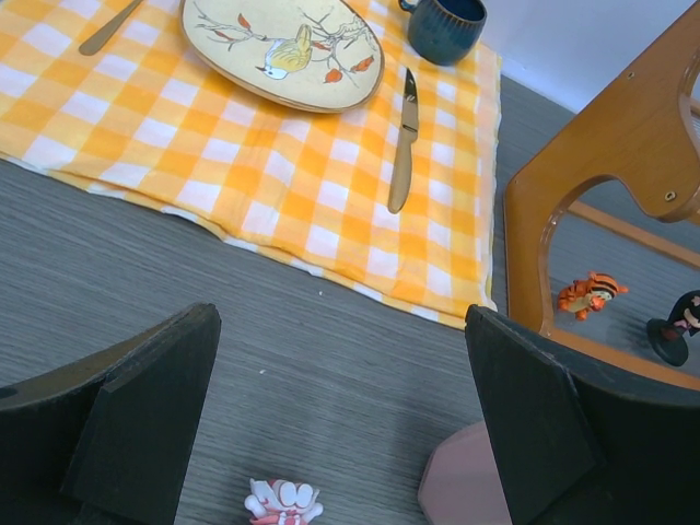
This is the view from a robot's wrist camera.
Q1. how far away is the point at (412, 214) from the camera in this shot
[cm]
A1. 38.1 cm

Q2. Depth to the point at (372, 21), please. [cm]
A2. 50.3 cm

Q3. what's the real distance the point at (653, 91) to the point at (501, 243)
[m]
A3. 0.168 m

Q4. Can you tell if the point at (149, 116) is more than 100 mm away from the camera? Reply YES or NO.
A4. YES

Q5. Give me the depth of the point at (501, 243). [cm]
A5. 41.4 cm

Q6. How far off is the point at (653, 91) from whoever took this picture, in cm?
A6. 29.7 cm

